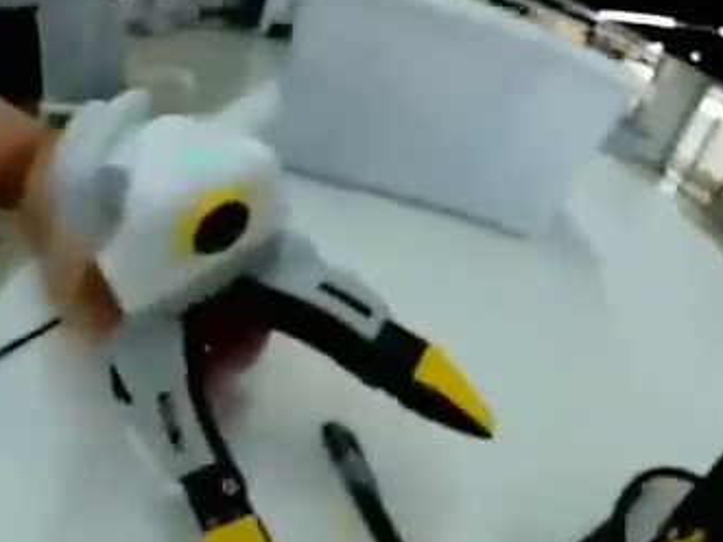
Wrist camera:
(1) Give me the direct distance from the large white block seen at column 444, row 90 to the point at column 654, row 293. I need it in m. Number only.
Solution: 0.387
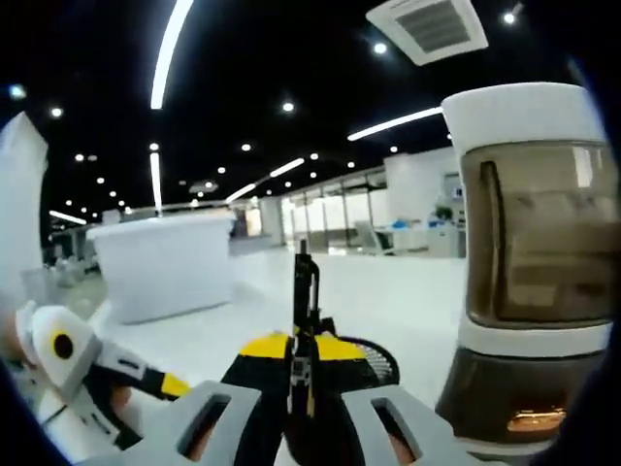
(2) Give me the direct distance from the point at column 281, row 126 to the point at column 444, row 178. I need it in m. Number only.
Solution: 3.496
